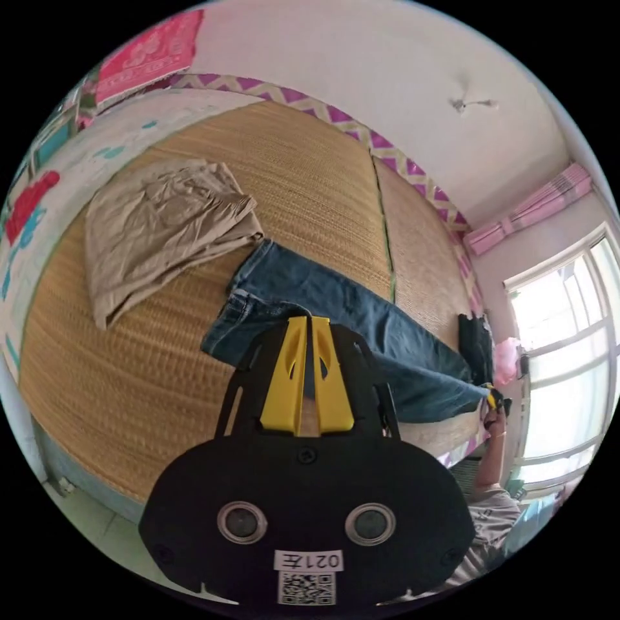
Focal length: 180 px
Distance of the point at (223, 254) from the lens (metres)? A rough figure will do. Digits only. 0.40
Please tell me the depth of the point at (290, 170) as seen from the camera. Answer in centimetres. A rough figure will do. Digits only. 62
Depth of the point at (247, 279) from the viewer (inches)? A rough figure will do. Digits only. 16
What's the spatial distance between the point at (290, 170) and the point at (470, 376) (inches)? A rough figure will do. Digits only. 55
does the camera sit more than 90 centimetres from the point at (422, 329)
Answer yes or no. No
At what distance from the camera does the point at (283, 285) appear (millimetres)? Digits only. 441
